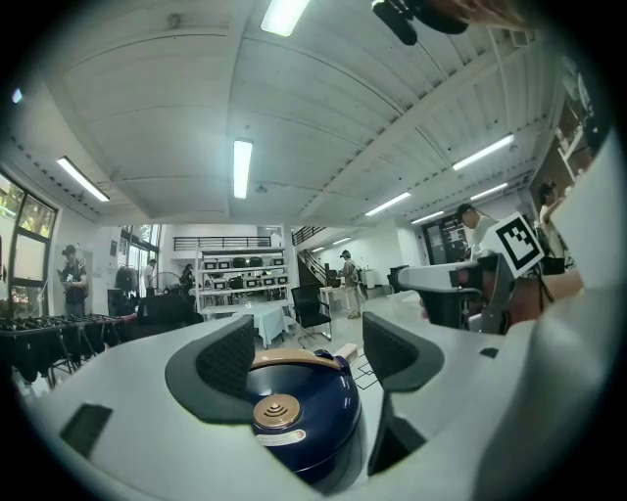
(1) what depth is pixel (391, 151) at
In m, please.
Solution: 1.941 metres.
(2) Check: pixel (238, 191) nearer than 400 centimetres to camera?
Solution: Yes.
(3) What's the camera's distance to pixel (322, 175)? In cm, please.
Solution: 252.2 centimetres.
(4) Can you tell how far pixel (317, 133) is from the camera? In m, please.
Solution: 1.610 metres.
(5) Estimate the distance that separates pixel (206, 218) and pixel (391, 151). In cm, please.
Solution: 395.5 centimetres.
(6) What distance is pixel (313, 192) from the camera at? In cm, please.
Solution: 305.7 centimetres.
